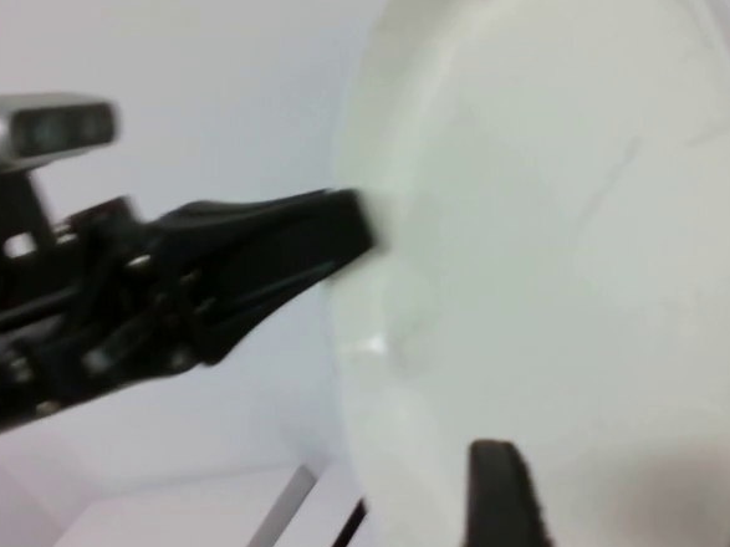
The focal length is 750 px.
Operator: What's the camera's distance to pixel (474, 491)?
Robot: 3.8 in
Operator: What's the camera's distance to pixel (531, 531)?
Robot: 3.4 in
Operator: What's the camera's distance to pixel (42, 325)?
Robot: 9.6 in
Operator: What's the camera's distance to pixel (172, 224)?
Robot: 9.7 in
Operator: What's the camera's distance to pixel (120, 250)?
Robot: 9.2 in
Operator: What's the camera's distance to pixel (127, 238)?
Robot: 9.3 in
